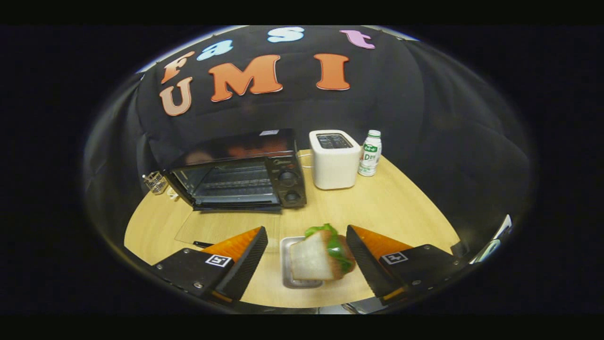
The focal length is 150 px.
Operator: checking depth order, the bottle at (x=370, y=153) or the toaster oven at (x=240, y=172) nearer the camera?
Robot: The bottle.
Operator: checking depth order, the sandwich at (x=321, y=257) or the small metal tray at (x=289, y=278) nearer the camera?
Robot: The sandwich.
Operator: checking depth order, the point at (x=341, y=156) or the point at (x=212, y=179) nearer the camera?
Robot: The point at (x=341, y=156).
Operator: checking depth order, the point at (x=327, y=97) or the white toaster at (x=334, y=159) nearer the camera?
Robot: The white toaster at (x=334, y=159).
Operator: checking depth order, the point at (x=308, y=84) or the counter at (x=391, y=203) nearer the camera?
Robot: The counter at (x=391, y=203).
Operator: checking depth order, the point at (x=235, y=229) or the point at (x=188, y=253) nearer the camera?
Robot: The point at (x=188, y=253).
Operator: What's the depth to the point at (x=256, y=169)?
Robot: 51.9 centimeters.
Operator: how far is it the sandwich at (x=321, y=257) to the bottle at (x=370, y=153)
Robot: 38.1 centimeters.
